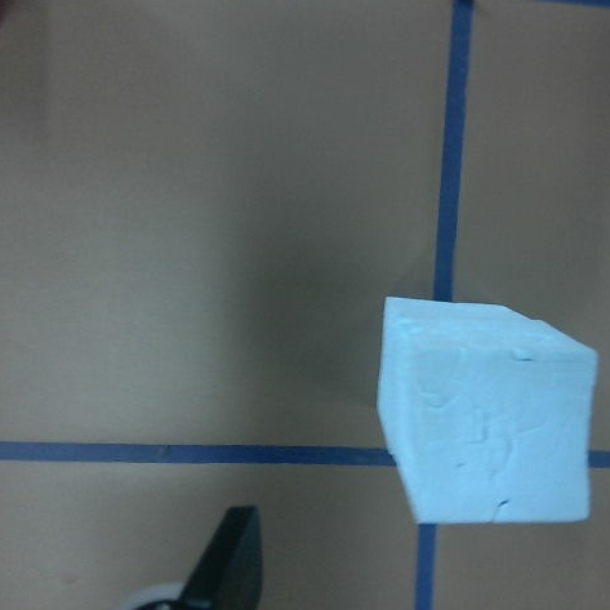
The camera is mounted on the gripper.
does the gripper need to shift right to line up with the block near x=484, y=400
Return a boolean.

True

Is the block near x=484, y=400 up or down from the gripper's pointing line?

Up

